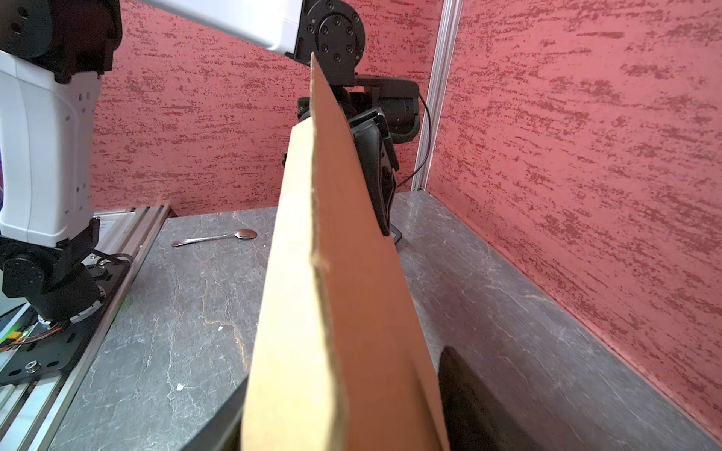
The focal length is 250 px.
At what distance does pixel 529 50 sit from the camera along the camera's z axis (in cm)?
47.2

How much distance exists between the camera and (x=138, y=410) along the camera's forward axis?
0.289m

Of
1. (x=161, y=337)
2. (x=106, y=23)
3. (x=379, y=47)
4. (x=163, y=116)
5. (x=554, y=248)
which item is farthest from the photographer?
(x=379, y=47)

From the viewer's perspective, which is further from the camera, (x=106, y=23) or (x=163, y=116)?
(x=163, y=116)

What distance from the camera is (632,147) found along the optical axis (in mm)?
352

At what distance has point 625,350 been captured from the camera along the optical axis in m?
0.390

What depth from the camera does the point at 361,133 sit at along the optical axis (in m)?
0.208

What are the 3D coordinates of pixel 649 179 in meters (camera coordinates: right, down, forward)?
(0.395, -0.050, 0.341)

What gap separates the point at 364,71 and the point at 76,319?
70.0 centimetres

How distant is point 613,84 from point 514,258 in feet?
1.077

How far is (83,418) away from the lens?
11.05 inches

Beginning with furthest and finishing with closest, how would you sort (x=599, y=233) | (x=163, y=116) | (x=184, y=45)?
(x=163, y=116), (x=184, y=45), (x=599, y=233)

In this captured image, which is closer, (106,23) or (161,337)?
(106,23)

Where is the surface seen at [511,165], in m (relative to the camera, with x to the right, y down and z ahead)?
(0.330, -0.106, 0.539)

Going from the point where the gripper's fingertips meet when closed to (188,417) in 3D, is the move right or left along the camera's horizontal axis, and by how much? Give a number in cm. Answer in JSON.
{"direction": "left", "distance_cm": 19.0}

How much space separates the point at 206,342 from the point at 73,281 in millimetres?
192

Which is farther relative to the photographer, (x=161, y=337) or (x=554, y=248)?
(x=554, y=248)

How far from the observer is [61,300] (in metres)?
0.335

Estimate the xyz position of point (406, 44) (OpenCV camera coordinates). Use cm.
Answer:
(12.8, -41.9, 64.9)

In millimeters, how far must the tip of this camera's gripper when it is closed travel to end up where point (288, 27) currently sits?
263

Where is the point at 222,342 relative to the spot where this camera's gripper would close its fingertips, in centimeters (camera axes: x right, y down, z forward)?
(-19.0, 11.4, 26.8)

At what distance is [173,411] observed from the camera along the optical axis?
29.1 centimetres

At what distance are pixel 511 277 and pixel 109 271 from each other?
2.428 ft

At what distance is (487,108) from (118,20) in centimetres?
63.2

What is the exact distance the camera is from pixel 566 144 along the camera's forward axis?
1.412ft

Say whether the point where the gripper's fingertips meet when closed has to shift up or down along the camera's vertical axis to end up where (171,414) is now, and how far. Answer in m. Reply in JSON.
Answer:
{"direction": "down", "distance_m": 0.158}

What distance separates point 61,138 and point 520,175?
0.677 m
